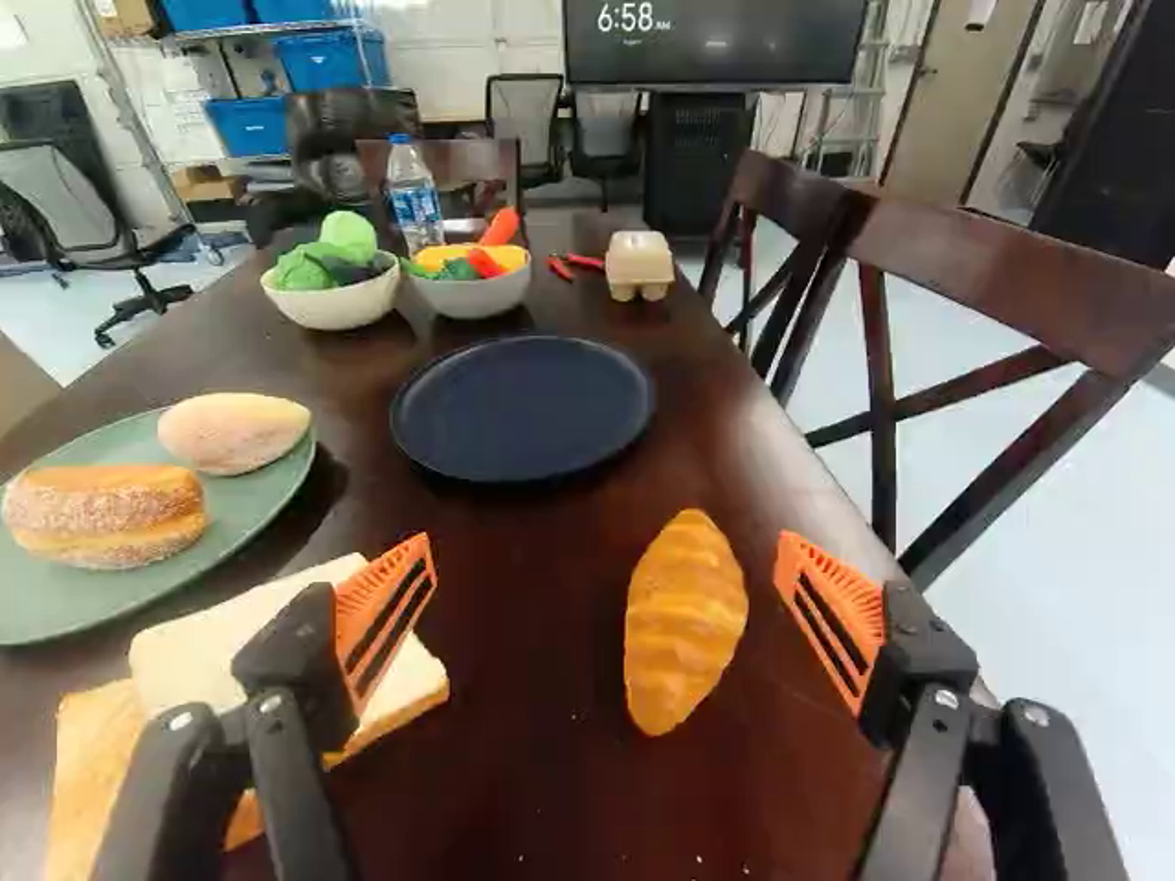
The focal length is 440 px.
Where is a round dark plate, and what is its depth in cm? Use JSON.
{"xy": [520, 408], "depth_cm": 43.6}
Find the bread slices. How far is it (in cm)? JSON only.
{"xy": [202, 656], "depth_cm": 20.8}
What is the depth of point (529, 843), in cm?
18.7
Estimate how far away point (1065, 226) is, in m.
2.10
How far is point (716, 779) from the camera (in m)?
0.20
